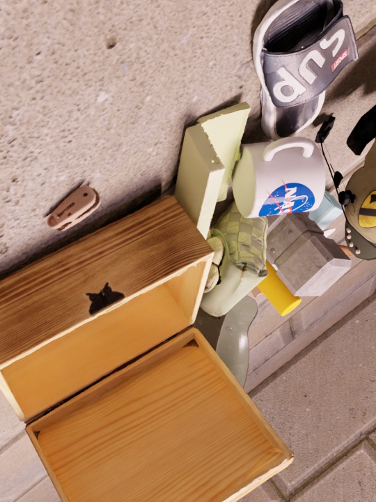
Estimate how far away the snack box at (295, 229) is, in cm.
118.2
